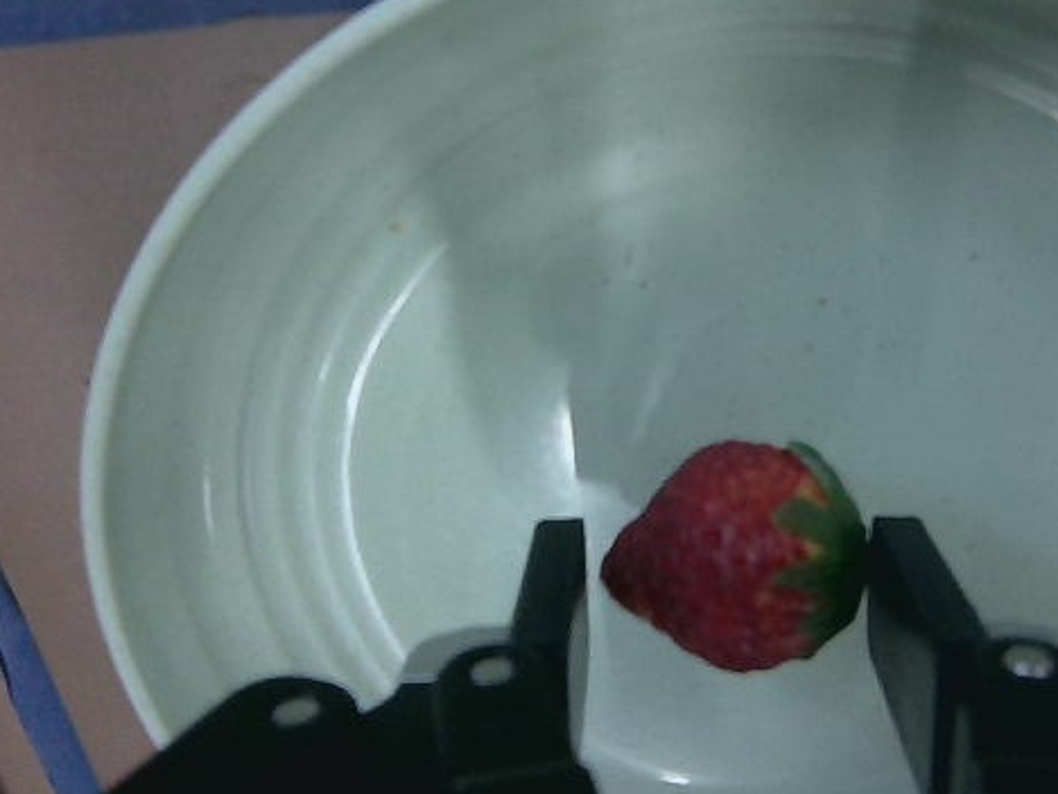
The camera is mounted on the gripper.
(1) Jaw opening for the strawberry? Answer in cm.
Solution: 3.0 cm
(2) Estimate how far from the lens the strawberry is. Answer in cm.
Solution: 13.8 cm
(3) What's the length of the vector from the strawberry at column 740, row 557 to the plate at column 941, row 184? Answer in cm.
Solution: 5.6 cm
